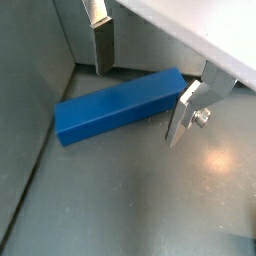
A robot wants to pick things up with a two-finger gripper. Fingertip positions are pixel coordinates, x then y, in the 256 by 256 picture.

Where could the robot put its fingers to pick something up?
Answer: [[112, 80], [116, 152]]

